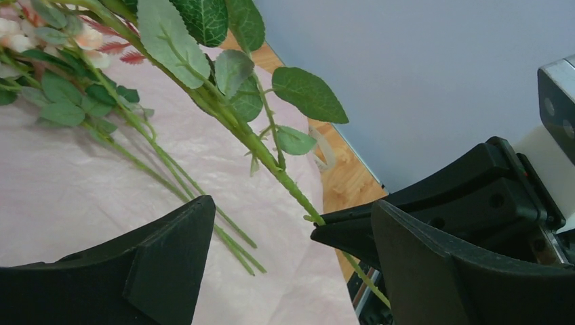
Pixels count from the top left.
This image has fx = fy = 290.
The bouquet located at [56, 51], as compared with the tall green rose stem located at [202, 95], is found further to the left in the image.
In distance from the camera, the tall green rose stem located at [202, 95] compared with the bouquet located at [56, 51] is closer.
